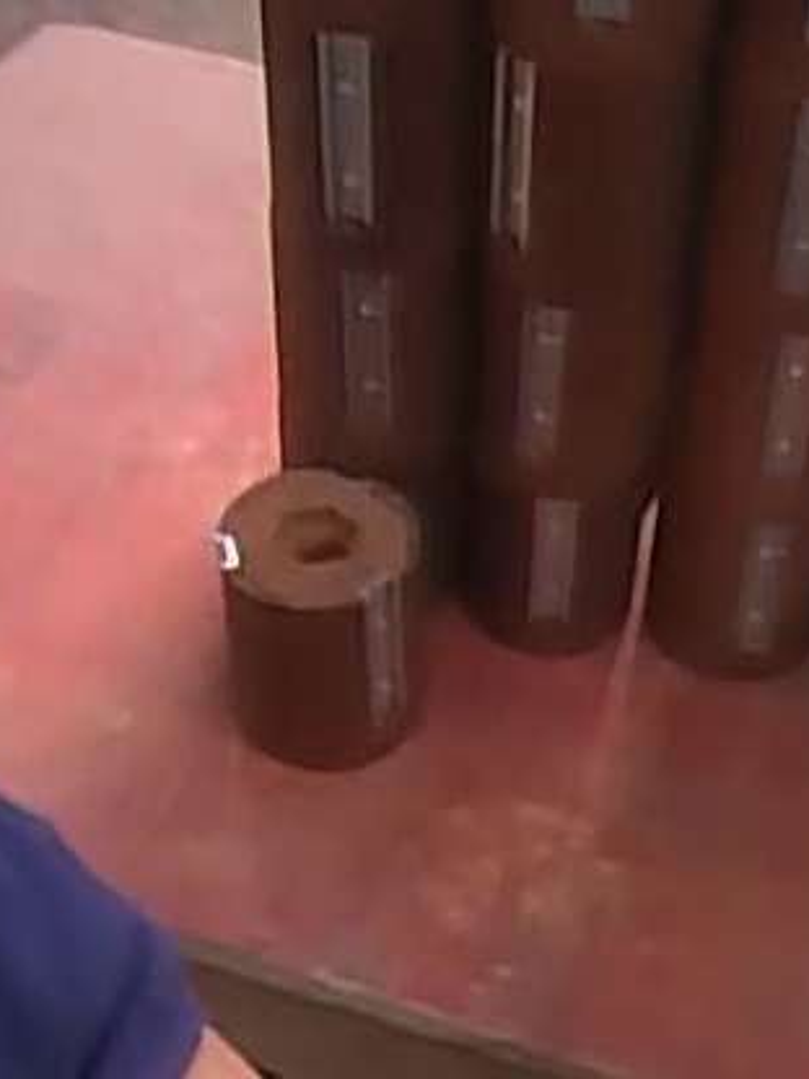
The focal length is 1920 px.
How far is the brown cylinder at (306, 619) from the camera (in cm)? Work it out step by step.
Opposite edges: (319, 468), (319, 769)
Actual span ~ 12.5 cm
Span in the image = 769 - 468 = 301 px
Depth = focal length * actual span / span in the image = 1920 * 12.5 / 301 = 79.7 cm
